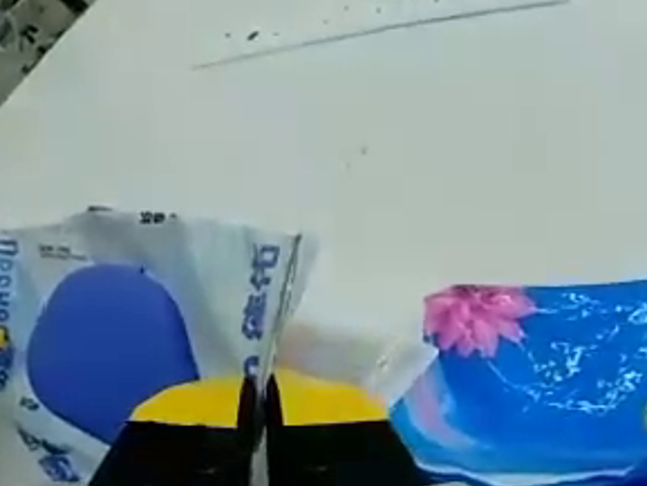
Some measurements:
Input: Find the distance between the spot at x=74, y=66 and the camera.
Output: 0.514 metres
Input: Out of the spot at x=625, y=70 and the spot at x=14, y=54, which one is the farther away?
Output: the spot at x=14, y=54
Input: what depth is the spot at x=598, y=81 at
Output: 0.186 metres
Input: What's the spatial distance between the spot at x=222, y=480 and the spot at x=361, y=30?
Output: 0.279 metres
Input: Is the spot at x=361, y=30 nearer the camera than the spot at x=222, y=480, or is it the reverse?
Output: the spot at x=222, y=480
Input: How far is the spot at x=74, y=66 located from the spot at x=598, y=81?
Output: 0.579 metres
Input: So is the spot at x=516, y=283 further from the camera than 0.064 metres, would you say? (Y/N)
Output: Y
